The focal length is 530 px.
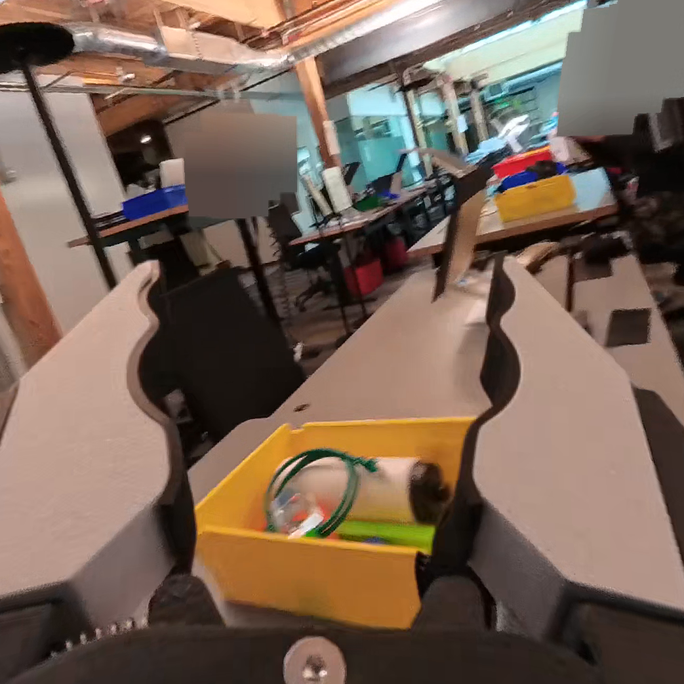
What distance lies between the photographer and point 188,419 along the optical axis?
9.401 ft

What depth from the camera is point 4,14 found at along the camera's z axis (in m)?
4.14

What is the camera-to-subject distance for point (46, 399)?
8.7cm

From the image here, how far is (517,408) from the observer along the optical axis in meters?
0.09

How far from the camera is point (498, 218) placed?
226.6 centimetres

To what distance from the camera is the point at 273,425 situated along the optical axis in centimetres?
102.4
